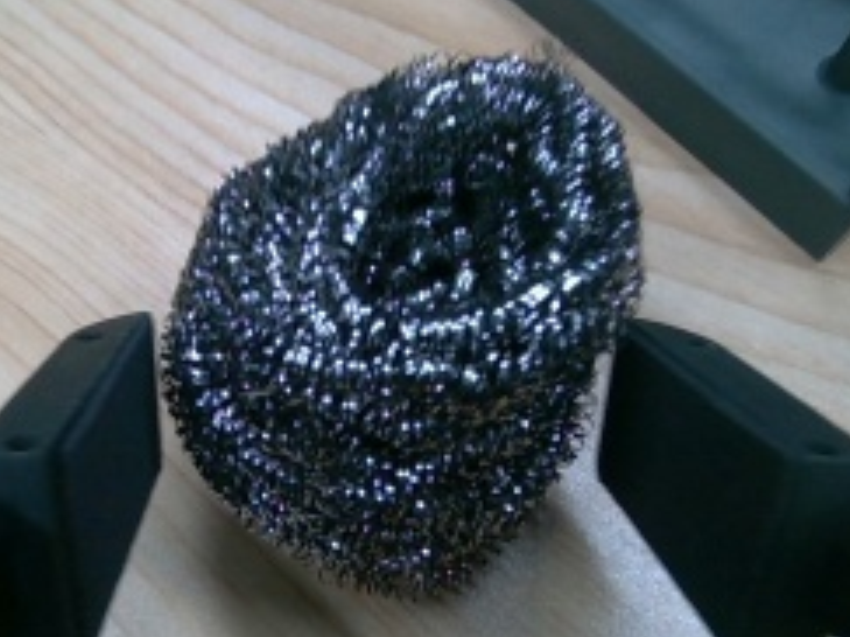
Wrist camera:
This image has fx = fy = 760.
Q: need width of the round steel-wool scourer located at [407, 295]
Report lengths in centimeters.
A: 4.4 cm
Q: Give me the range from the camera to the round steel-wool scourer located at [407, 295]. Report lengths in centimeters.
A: 7.4 cm
